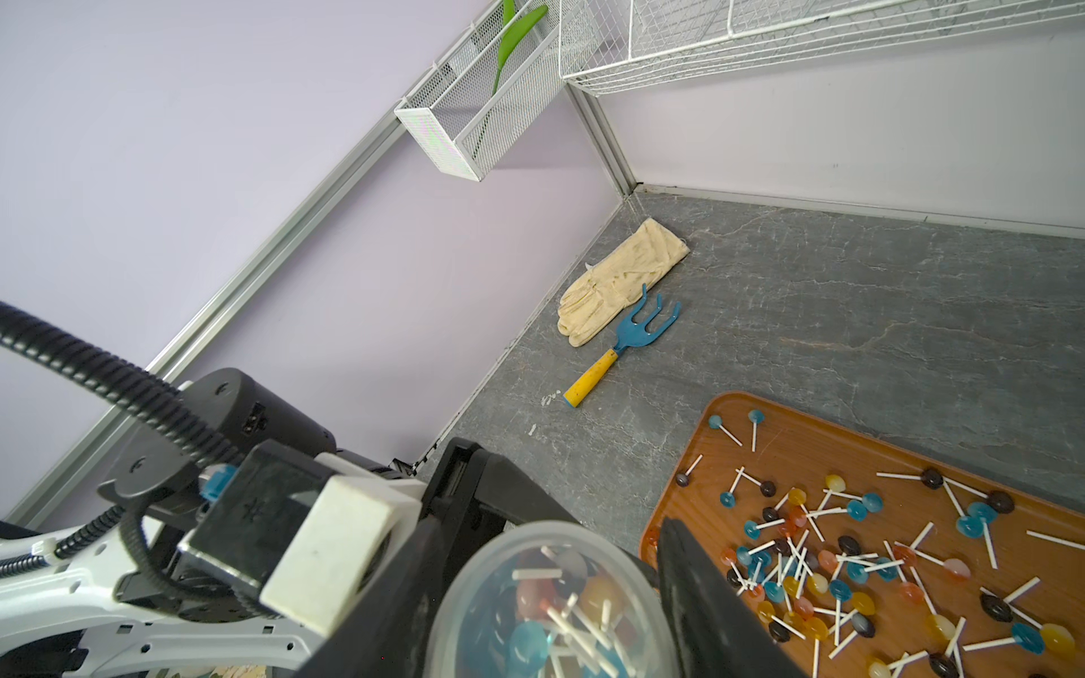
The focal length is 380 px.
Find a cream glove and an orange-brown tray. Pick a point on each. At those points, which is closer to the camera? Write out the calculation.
Cream glove: at (622, 276), depth: about 65.8 cm
Orange-brown tray: at (834, 454), depth: about 37.0 cm
Depths: 37.0 < 65.8
Answer: orange-brown tray
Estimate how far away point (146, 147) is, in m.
0.44
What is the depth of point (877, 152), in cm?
44.8
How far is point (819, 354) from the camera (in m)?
0.43
